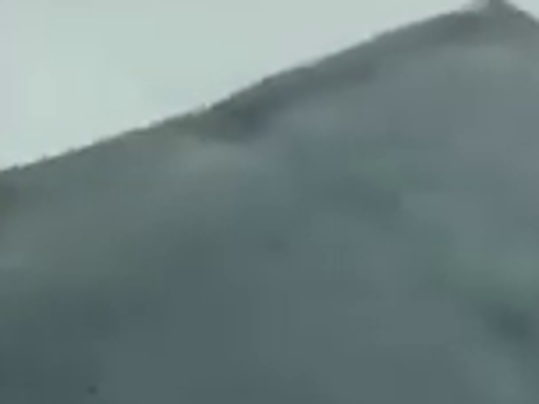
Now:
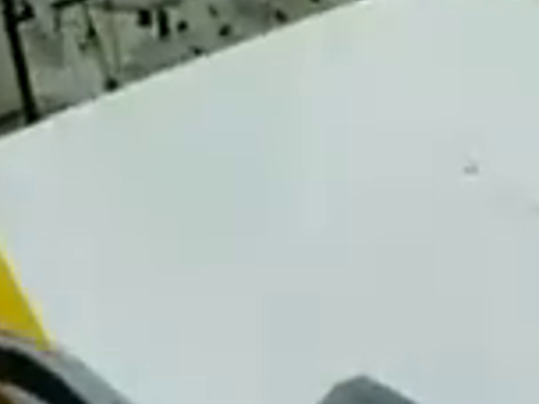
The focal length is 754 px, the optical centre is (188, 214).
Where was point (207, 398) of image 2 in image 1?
[176, 67]
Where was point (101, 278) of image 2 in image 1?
out of view
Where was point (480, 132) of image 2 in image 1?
out of view
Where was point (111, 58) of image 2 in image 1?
out of view
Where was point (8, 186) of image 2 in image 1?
out of view
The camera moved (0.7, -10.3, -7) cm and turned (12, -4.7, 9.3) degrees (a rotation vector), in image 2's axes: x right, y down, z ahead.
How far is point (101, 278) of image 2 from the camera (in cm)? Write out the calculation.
In image 1: out of view, so can't triangulate
Depth ≈ 56.3 cm
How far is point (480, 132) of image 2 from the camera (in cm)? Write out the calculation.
In image 1: out of view, so can't triangulate
Depth ≈ 68.0 cm
